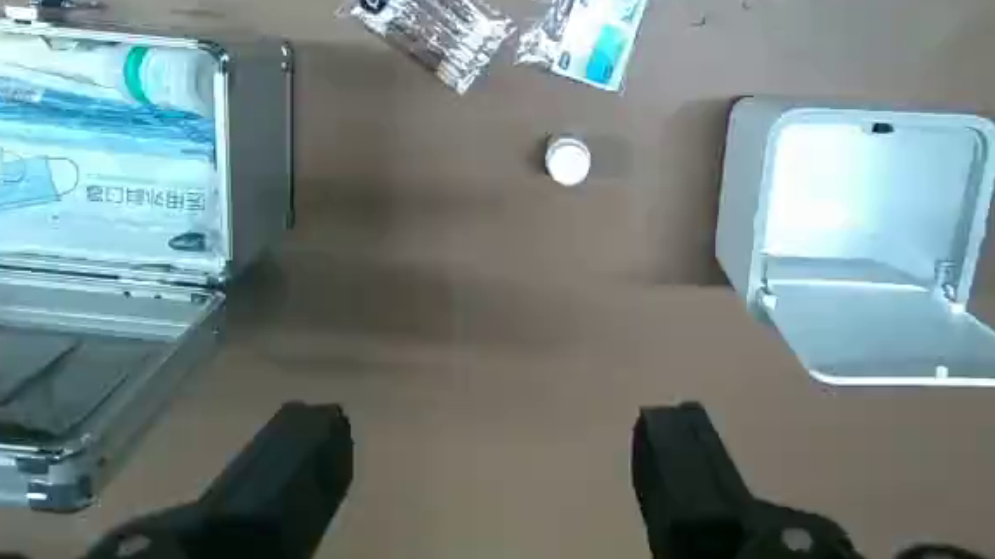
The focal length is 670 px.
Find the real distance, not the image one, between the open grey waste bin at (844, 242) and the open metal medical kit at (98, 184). Roughly 584 millimeters.
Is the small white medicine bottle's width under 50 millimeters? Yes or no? Yes.
